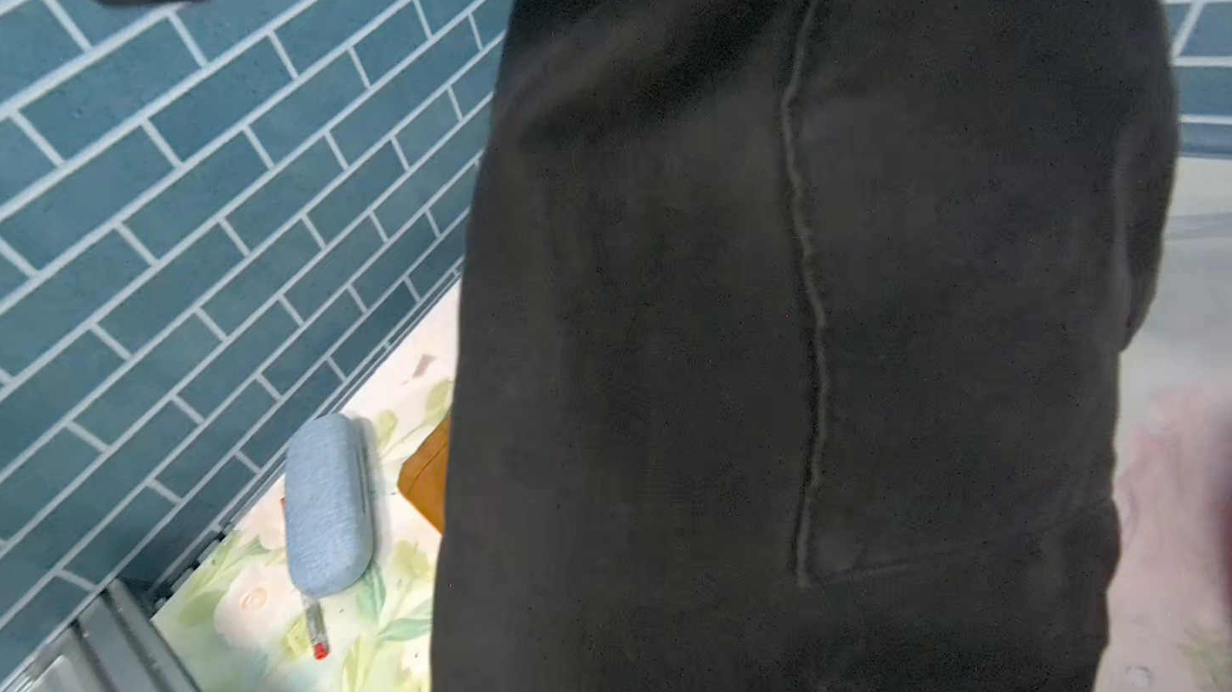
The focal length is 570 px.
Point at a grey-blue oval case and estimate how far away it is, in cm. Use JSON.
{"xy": [326, 512], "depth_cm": 43.6}
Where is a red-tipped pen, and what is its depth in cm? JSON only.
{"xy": [313, 627], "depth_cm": 41.8}
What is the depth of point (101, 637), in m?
0.477
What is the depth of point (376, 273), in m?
0.620
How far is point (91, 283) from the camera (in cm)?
42.5
